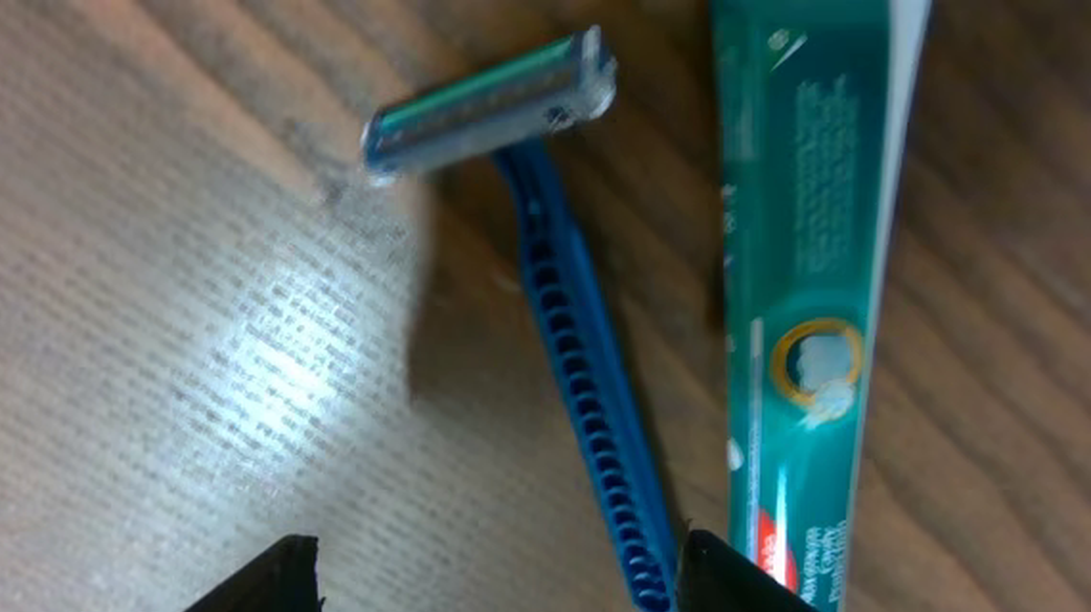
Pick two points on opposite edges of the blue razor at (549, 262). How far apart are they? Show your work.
Actual size ≈ 7.7 cm
Edges: (475, 74), (673, 578)
Size in pixels = √((673 − 475)² + (578 − 74)²) = 541 px
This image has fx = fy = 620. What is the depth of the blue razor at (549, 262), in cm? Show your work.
Distance from the camera = focal length × actual size ÷ size in pixels = 620 × 7.7 ÷ 541 = 8.8 cm
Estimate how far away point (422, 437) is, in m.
0.130
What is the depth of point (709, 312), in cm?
12.0
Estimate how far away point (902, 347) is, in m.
0.122
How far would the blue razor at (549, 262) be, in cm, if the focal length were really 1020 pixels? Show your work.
Distance from the camera = focal length × actual size ÷ size in pixels = 1020 × 7.7 ÷ 541 = 14.5 cm
